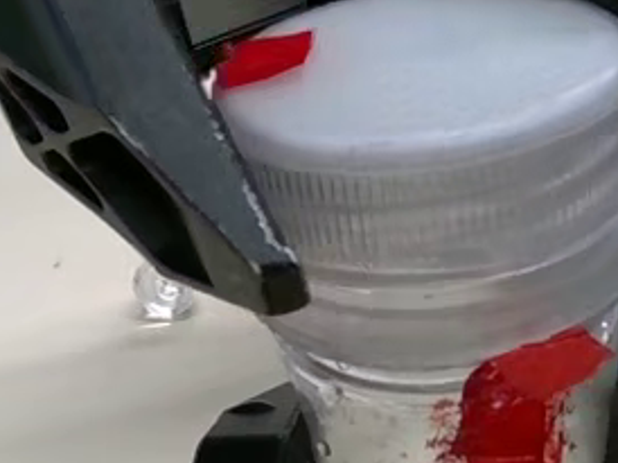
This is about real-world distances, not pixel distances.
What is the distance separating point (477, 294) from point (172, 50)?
0.107 ft

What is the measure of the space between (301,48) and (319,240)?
0.063 feet

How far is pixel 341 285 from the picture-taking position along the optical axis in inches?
2.73

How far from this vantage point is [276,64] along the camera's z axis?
0.250ft

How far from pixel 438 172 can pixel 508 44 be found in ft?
0.055

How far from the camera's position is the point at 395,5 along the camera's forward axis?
0.083 m

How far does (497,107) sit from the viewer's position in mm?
65

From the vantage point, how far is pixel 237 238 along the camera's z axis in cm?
6.6

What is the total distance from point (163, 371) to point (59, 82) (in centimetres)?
30.6

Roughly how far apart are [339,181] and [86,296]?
0.383 m

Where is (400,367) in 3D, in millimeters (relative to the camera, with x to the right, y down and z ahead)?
(7, 11, 71)

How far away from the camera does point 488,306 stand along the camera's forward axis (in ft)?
0.223

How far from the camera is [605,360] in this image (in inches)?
2.85

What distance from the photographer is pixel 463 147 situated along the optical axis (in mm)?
63

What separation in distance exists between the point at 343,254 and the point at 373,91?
0.51 inches

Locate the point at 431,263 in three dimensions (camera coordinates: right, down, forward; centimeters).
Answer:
(0.9, 0.2, 6.7)

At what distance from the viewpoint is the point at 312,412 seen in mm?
79

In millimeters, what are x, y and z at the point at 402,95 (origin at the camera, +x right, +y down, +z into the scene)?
(7, -10, 69)
